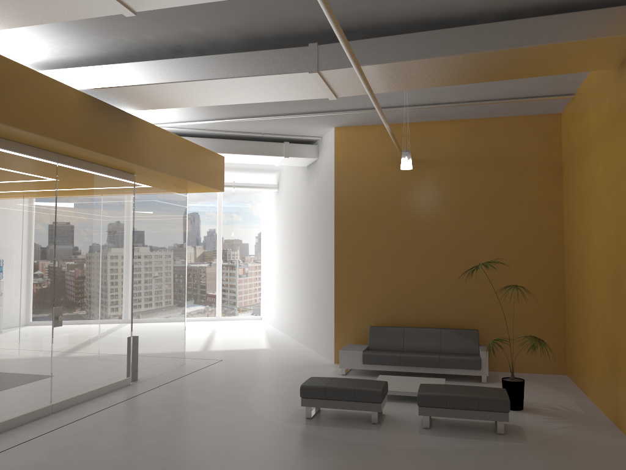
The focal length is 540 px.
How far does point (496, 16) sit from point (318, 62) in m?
1.94

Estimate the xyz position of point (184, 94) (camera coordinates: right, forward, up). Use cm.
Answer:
(-163, 692, 179)

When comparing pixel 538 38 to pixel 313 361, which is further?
pixel 313 361

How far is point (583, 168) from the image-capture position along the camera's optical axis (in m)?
7.83

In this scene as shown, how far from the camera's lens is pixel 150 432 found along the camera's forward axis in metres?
6.04

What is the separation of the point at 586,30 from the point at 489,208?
4623 mm

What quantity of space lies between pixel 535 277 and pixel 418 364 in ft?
8.60

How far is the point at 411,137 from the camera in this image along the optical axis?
10.1 meters

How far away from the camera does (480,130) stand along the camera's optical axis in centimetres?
975

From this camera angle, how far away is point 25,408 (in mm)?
6392

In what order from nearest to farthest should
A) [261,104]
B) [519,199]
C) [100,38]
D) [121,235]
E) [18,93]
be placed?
[18,93] < [100,38] < [121,235] < [261,104] < [519,199]

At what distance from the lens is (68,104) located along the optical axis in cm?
642

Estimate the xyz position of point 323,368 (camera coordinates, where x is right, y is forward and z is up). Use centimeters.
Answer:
(19, 978, -240)

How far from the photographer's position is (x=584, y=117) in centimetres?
776

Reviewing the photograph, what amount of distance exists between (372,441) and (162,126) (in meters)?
7.26

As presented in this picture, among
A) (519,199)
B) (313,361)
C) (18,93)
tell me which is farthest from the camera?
(313,361)

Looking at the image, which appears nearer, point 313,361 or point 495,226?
point 495,226

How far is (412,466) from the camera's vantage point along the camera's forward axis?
16.6 ft

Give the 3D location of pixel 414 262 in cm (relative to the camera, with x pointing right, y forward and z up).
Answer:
(186, 994, -50)

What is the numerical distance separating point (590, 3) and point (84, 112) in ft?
19.0

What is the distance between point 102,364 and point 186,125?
15.5ft

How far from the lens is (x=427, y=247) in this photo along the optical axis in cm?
989
